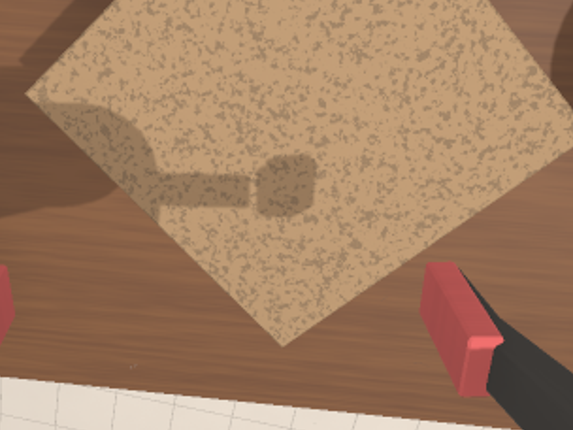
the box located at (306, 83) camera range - 0.211 metres.
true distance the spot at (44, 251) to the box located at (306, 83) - 0.177 metres.
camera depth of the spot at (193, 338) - 0.334 metres.
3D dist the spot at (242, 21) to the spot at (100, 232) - 0.150 metres.
